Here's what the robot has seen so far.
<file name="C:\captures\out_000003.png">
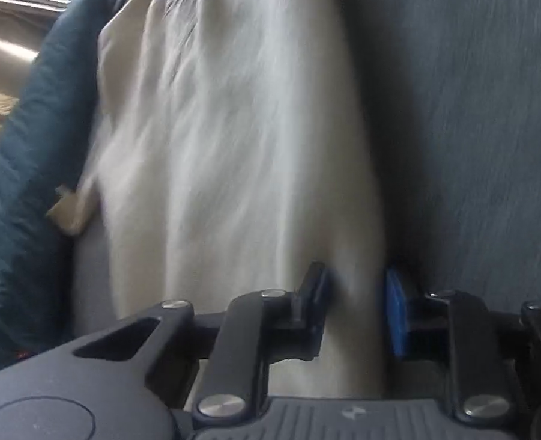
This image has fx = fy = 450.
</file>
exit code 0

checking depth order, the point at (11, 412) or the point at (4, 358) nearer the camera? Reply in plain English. Comparing the point at (11, 412) and the point at (4, 358), the smaller distance from the camera belongs to the point at (11, 412).
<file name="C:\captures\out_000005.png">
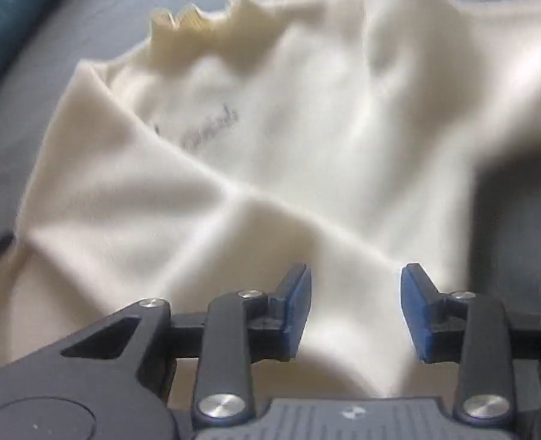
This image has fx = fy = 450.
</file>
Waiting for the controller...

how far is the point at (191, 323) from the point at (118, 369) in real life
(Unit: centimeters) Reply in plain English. As the crow flies, the point at (118, 369) to the point at (191, 323) is 2.6 centimeters.
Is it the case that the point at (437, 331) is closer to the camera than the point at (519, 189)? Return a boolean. True
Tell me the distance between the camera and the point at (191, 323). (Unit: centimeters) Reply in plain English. From the lens, the point at (191, 323) is about 9.6 centimeters away.
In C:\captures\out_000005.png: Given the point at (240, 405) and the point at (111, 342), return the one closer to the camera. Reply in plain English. Comparing the point at (240, 405) and the point at (111, 342), the smaller distance from the camera belongs to the point at (240, 405).
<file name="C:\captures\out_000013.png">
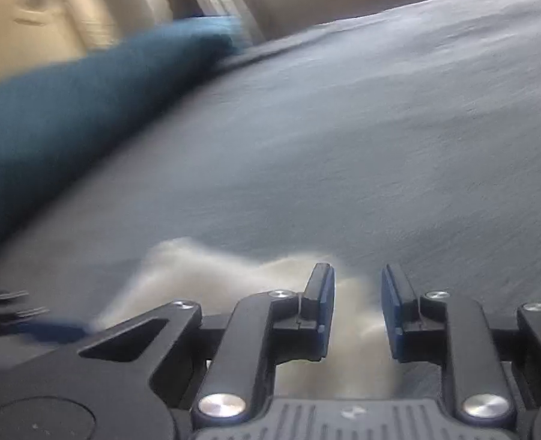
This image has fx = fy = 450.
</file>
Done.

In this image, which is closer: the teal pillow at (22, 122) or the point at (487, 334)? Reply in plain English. Of the teal pillow at (22, 122) and the point at (487, 334), the one in front from the camera's view is the point at (487, 334).
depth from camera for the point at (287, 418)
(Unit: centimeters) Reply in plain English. In camera coordinates, the point at (287, 418) has a depth of 5.9 centimeters.
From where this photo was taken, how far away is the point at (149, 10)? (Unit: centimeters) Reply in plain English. In camera coordinates, the point at (149, 10) has a depth of 170.4 centimeters.
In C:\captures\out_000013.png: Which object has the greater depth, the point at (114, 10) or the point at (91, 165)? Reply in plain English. Between the point at (114, 10) and the point at (91, 165), the one lying at greater depth is the point at (114, 10).
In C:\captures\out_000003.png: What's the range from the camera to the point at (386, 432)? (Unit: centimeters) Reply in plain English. The camera sees the point at (386, 432) at a depth of 5.6 centimeters.
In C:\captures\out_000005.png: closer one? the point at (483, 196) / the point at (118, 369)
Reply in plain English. Between the point at (483, 196) and the point at (118, 369), the one more in the foreground is the point at (118, 369).
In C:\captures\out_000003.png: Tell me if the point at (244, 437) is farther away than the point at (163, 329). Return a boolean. False
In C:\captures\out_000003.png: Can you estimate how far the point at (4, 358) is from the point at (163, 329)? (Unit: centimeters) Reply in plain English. A straight line from the point at (163, 329) to the point at (4, 358) would be 83.4 centimeters long.
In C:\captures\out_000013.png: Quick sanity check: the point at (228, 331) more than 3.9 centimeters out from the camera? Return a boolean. True
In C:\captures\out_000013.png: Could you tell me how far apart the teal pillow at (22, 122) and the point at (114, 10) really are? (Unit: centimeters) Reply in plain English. The segment joining the teal pillow at (22, 122) and the point at (114, 10) has a length of 113.6 centimeters.
